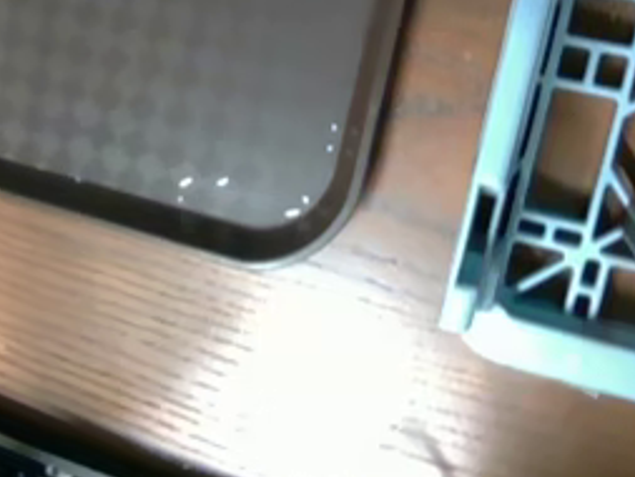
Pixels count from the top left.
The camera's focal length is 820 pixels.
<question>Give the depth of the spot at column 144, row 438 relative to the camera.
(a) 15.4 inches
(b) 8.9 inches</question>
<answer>(a) 15.4 inches</answer>
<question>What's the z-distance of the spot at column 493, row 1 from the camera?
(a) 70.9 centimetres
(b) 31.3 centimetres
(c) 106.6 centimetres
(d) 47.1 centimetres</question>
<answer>(b) 31.3 centimetres</answer>
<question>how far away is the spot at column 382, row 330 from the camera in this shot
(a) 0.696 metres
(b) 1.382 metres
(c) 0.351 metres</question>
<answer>(c) 0.351 metres</answer>
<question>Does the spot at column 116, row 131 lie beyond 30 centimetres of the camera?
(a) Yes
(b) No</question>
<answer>(a) Yes</answer>
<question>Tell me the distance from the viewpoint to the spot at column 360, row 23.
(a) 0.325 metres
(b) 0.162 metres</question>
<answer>(a) 0.325 metres</answer>
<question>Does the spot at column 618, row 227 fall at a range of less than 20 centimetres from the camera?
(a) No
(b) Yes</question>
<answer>(a) No</answer>
